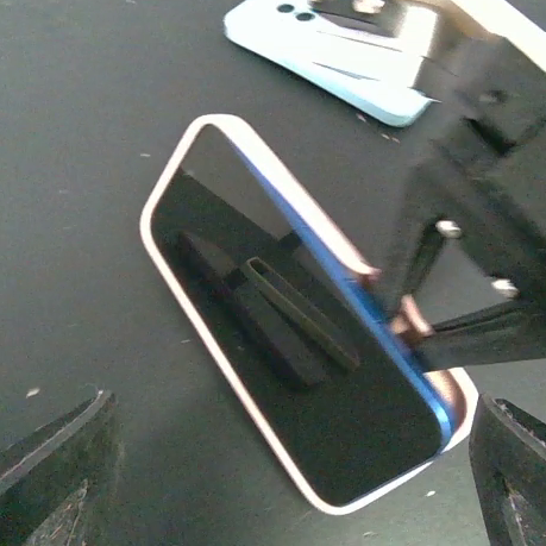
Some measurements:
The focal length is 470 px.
In a list sorted by increasing x-coordinate, would an object exactly at the image centre come before or after the phone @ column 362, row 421?
1) after
2) before
-> 2)
Which direction, left or right, would you tug the phone to get it farther from the middle of the image?
1) right
2) left
-> 1)
